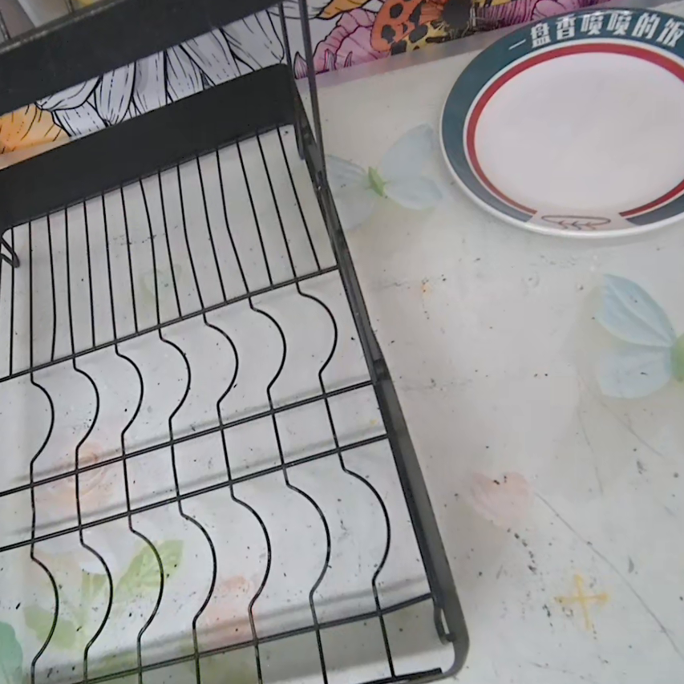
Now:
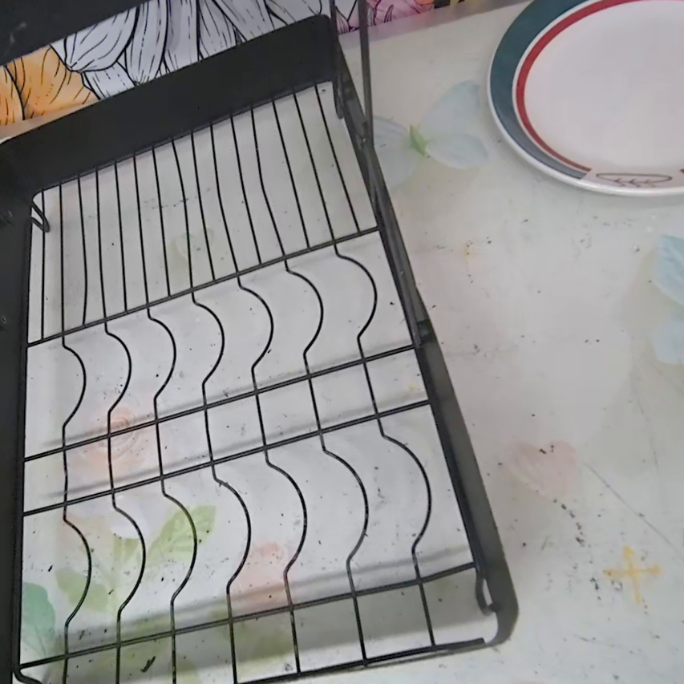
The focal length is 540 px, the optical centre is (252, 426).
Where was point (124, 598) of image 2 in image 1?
[92, 635]
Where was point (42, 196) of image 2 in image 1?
[11, 233]
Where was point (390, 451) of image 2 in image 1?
[351, 484]
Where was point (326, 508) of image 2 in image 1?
[290, 541]
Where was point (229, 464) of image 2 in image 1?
[196, 499]
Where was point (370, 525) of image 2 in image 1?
[332, 557]
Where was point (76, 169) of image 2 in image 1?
[45, 207]
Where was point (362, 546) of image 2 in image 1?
[325, 578]
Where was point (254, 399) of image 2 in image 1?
[220, 434]
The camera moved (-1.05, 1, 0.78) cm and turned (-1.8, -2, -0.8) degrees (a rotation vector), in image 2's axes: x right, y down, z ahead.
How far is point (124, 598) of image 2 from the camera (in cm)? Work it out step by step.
In image 1: (92, 635)
Lens distortion: small, but non-square pixels can throw off triangulation
Depth by eye ≈ 34.6 cm
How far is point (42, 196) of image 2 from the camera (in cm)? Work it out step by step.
In image 1: (11, 233)
Lens distortion: small, but non-square pixels can throw off triangulation
Depth by eye ≈ 48.2 cm
